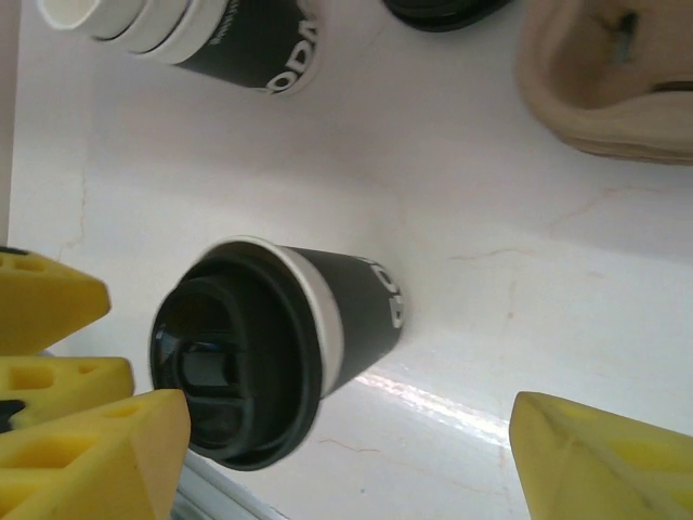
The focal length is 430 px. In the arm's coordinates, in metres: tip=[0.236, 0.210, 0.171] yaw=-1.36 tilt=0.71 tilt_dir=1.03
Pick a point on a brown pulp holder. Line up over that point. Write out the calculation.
Brown pulp holder: at (604, 65)
Going straight down, the gripper lands at: (506, 322)
Offset right in the image ~ 0.045 m
Offset up in the image ~ 0.116 m
Image right, in the arm's axes = (cos(yaw), sin(yaw)) = (cos(-1.36), sin(-1.36)) = (0.209, -0.978)
Image up, in the arm's axes = (-sin(yaw), cos(yaw)) = (0.978, 0.209)
Move = offset right * image right + offset up * image up = 0.045 * (0.209, -0.978) + 0.116 * (0.978, 0.209) = (0.123, -0.020) m
Goal = tip + move = (0.236, 0.210) + (0.123, -0.020) = (0.359, 0.190) m
Distance to move = sqrt(0.123**2 + (-0.020)**2) = 0.125 m
Lined up before moving (within 0.02 m)? 0.125 >= 0.02, so no
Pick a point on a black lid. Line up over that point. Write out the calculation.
Black lid: at (234, 336)
Going straight down, the gripper lands at: (506, 322)
Offset right in the image ~ -0.067 m
Offset up in the image ~ 0.005 m (measured parallel to the ground, though from here the point appears below the landing spot)
Image right, in the arm's axes = (cos(yaw), sin(yaw)) = (cos(-1.36), sin(-1.36)) = (0.209, -0.978)
Image up, in the arm's axes = (-sin(yaw), cos(yaw)) = (0.978, 0.209)
Move = offset right * image right + offset up * image up = -0.067 * (0.209, -0.978) + 0.005 * (0.978, 0.209) = (-0.009, 0.067) m
Goal = tip + move = (0.236, 0.210) + (-0.009, 0.067) = (0.227, 0.277) m
Distance to move = sqrt((-0.009)**2 + 0.067**2) = 0.068 m
Lined up before moving (within 0.02 m)? 0.068 >= 0.02, so no
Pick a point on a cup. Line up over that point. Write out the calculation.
Cup: at (100, 18)
Going straight down, the gripper lands at: (506, 322)
Offset right in the image ~ -0.137 m
Offset up in the image ~ 0.136 m
Image right, in the arm's axes = (cos(yaw), sin(yaw)) = (cos(-1.36), sin(-1.36)) = (0.209, -0.978)
Image up, in the arm's axes = (-sin(yaw), cos(yaw)) = (0.978, 0.209)
Move = offset right * image right + offset up * image up = -0.137 * (0.209, -0.978) + 0.136 * (0.978, 0.209) = (0.104, 0.162) m
Goal = tip + move = (0.236, 0.210) + (0.104, 0.162) = (0.340, 0.372) m
Distance to move = sqrt(0.104**2 + 0.162**2) = 0.193 m
Lined up before moving (within 0.02 m)? 0.193 >= 0.02, so no
